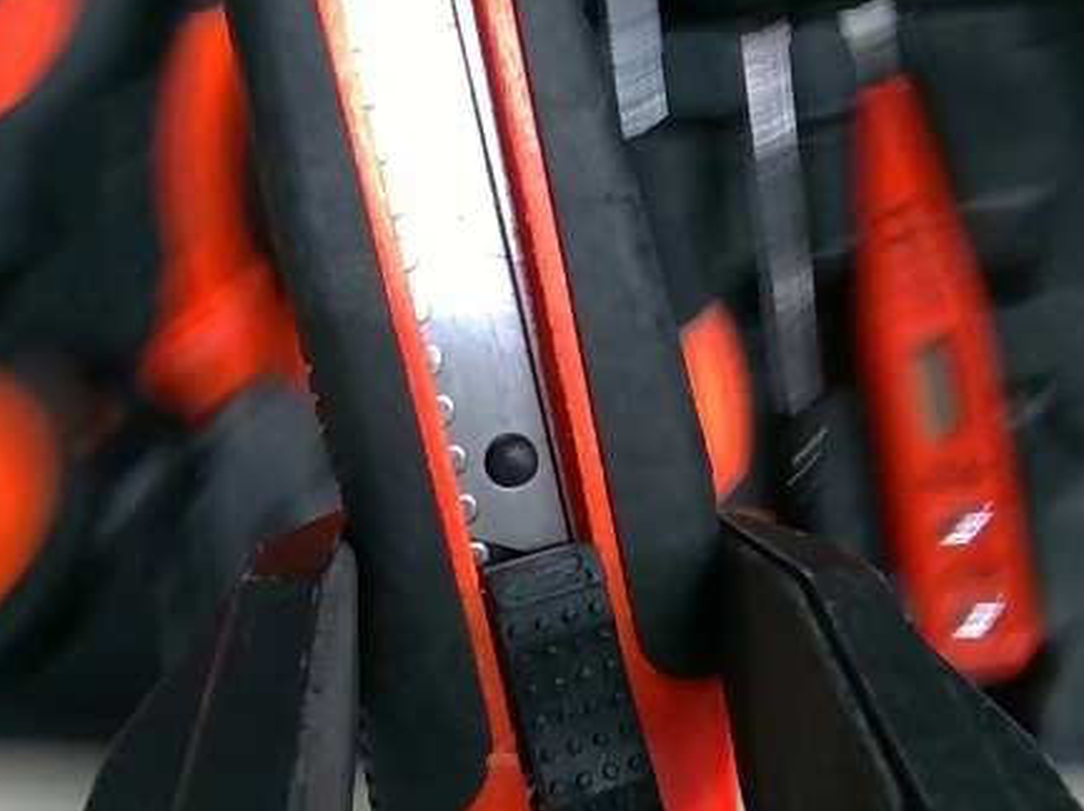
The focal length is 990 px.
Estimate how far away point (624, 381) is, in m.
0.10
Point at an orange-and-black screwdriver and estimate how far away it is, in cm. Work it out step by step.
Location: (925, 329)
Edges: (859, 353), (995, 331)
Span in pixels = √((995 - 859)² + (353 - 331)²) = 138 px
Actual span ≈ 2.3 cm
Depth = focal length · actual span / span in pixels = 990 · 2.3 / 138 = 16.5 cm
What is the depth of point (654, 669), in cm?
9.7
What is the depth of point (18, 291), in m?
0.17
